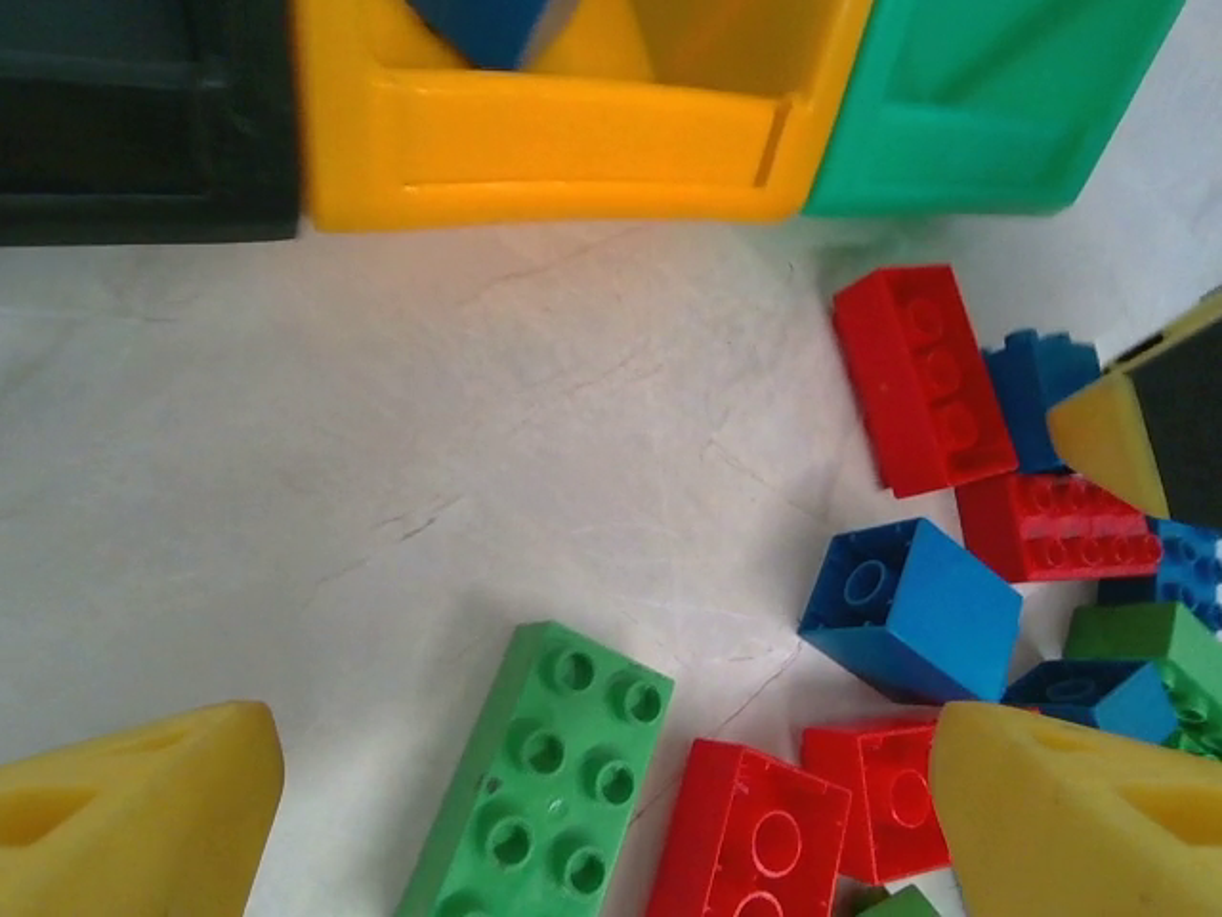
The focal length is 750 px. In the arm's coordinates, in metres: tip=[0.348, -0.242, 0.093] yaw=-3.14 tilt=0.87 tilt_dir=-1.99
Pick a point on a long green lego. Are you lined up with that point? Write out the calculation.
Long green lego: pixel (545, 786)
Going straight down, the gripper lands at: (463, 733)
Gap right in the picture: about 0.013 m
Gap up in the picture: about -0.009 m
Picture right, in the arm's axes = (cos(yaw), sin(yaw)) = (cos(-3.14), sin(-3.14)) = (-1.000, -0.002)
Picture up, in the arm's axes = (-sin(yaw), cos(yaw)) = (0.002, -1.000)
Move = gap right * picture right + gap up * picture up = 0.013 * (-1.000, -0.002) + (-0.009) * (0.002, -1.000) = (-0.013, 0.009) m
Goal = tip + move = (0.348, -0.242) + (-0.013, 0.009) = (0.335, -0.233) m
Distance to move = sqrt((-0.013)^2 + 0.009^2) = 0.016 m
Lined up (within 0.02 m)? 0.016 < 0.02, so yes
